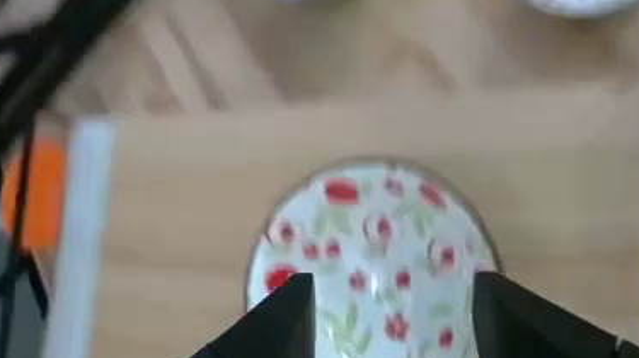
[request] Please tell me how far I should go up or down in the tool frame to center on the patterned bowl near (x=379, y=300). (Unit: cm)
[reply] down by 7.0 centimeters
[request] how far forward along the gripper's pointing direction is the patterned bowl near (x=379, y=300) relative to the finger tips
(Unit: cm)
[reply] 12.4 centimeters
